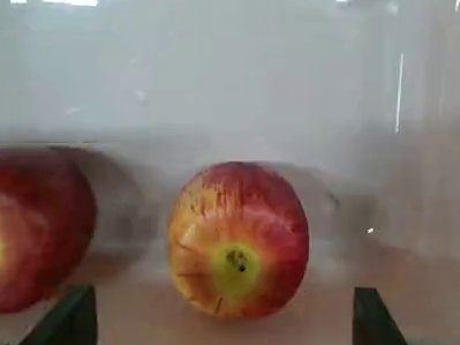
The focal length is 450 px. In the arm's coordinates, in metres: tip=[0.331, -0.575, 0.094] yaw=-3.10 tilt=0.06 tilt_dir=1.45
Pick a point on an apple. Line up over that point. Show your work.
Apple: at (236, 237)
Where the gripper would land: (232, 259)
Offset right in the image ≈ 0.001 m
Offset up in the image ≈ 0.010 m
Image right, in the arm's axes = (cos(yaw), sin(yaw)) = (cos(-3.10), sin(-3.10)) = (-0.999, -0.042)
Image up, in the arm's axes = (-sin(yaw), cos(yaw)) = (0.042, -0.999)
Move = offset right * image right + offset up * image up = 0.001 * (-0.999, -0.042) + 0.010 * (0.042, -0.999) = (-0.001, -0.010) m
New position = tip + move = (0.331, -0.575) + (-0.001, -0.010) = (0.330, -0.585) m
Distance to move = sqrt((-0.001)^2 + (-0.010)^2) = 0.010 m
Lined up already (within 0.02 m)? 0.010 < 0.02, so yes
